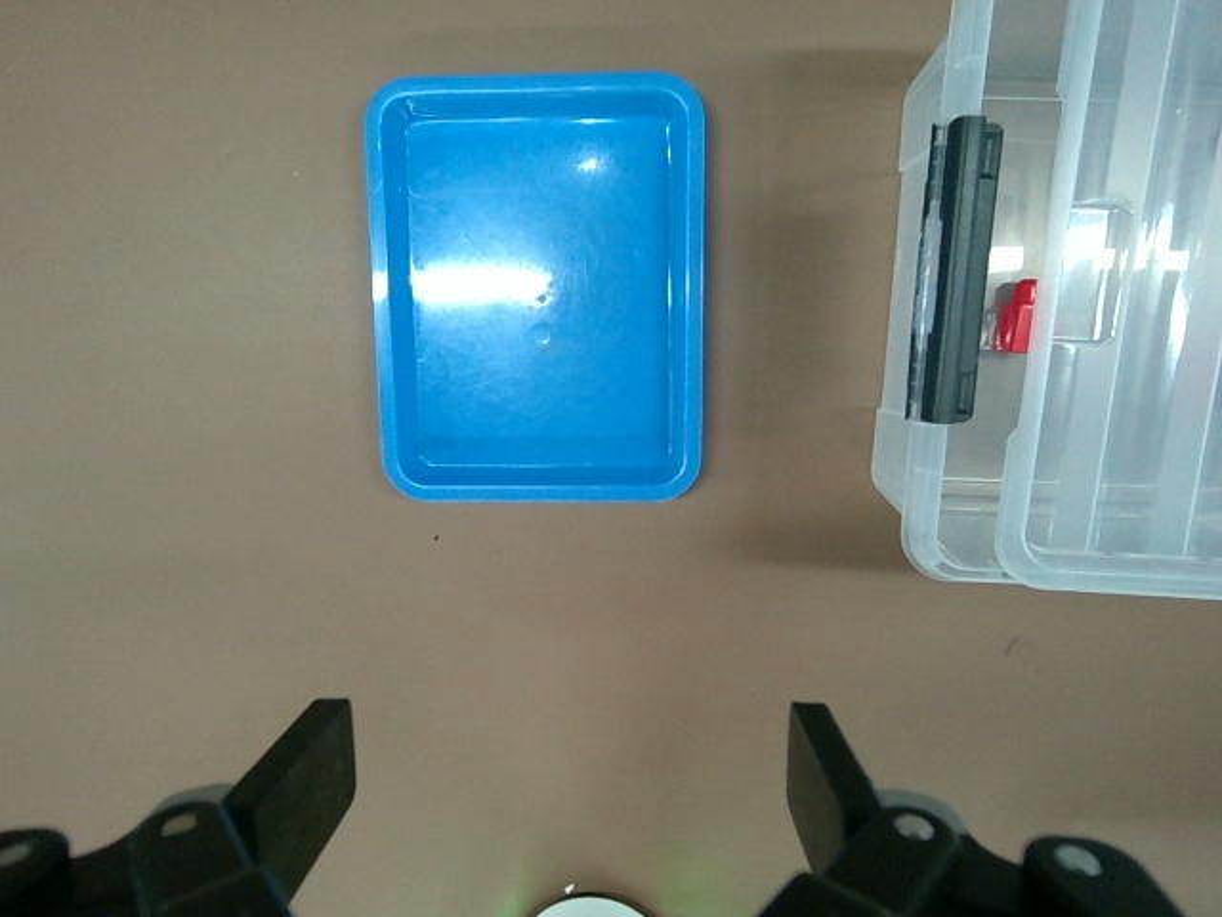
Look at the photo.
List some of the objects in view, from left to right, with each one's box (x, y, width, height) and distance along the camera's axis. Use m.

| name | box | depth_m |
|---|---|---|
| blue plastic tray | [367, 73, 338, 428] | 0.606 |
| red plastic object | [997, 279, 40, 74] | 0.576 |

